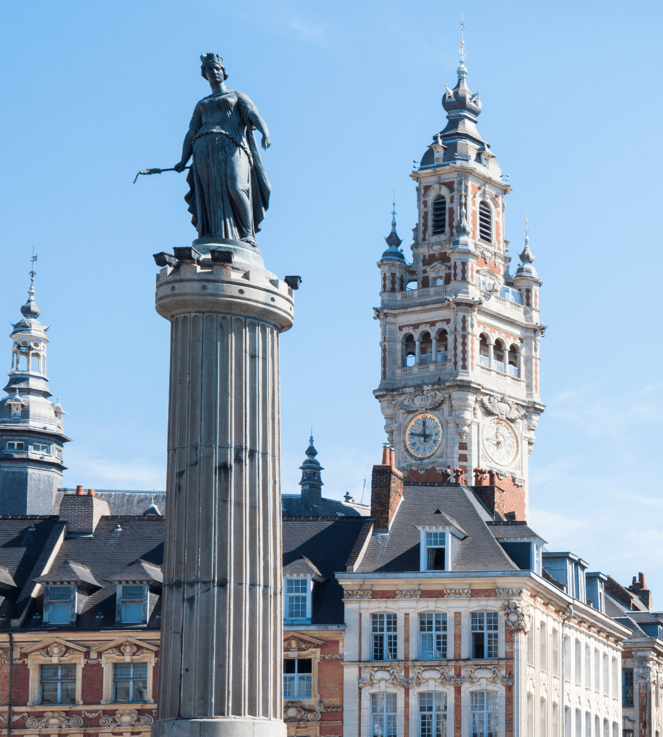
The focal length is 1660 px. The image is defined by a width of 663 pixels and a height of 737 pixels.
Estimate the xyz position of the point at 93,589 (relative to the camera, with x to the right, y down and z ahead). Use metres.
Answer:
(-7.14, 6.61, 49.75)

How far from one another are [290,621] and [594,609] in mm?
14248

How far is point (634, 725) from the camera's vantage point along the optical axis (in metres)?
73.3

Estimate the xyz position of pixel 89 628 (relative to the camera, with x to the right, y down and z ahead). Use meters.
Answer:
(-7.03, 7.56, 48.31)

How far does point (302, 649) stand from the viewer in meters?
48.4

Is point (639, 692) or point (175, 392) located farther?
point (639, 692)

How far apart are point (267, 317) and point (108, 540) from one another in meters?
33.1

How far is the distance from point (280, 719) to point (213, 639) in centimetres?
140

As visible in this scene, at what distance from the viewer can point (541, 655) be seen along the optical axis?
5147 centimetres

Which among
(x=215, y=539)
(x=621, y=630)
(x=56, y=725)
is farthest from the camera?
(x=621, y=630)

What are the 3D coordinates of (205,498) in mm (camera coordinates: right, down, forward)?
(-1458, 1508, 19281)

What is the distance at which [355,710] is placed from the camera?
48312 mm

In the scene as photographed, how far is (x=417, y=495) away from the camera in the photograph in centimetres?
5341

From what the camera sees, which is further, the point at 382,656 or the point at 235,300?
the point at 382,656

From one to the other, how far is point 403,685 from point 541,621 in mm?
5543

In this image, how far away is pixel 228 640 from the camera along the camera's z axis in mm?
18922

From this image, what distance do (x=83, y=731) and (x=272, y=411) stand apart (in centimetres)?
2988

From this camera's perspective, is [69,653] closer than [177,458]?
No

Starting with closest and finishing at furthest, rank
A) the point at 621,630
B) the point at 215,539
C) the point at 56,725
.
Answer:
the point at 215,539
the point at 56,725
the point at 621,630

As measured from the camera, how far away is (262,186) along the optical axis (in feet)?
68.7

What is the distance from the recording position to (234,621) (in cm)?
1902

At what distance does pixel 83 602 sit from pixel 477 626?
38.2 ft

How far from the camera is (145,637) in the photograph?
48.2 metres
